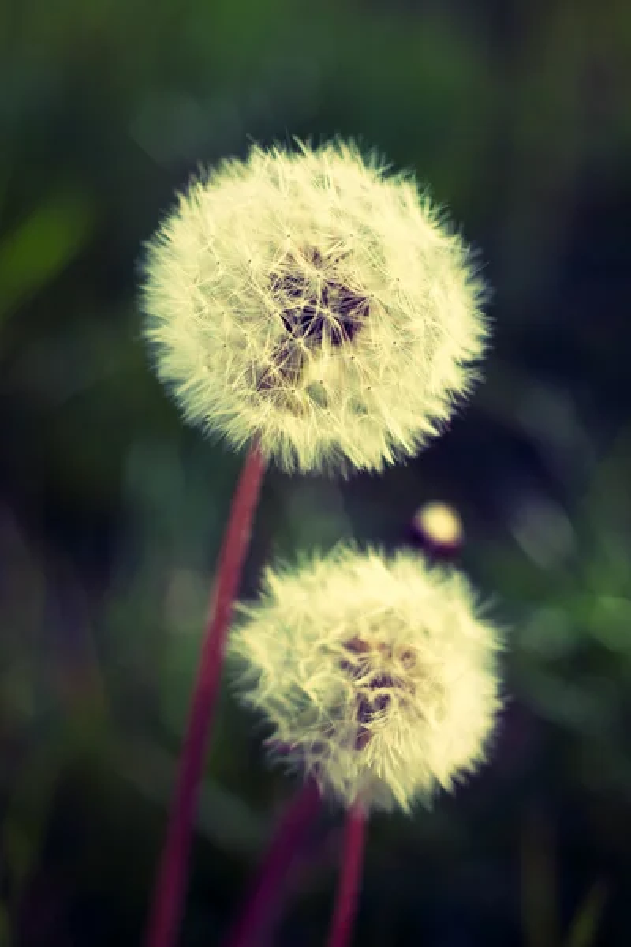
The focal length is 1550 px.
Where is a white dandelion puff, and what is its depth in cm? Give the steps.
Position in the image: (313, 310)
Endpoints: (164, 221), (461, 395)
Span in the image = √((461 − 164)² + (395 − 221)²) = 344 px
True span ≈ 4.4 cm
Distance from the camera = focal length × true span ÷ span in the image = 1550 × 4.4 ÷ 344 = 19.8 cm
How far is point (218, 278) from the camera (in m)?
0.198
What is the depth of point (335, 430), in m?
0.195
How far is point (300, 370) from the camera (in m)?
0.196
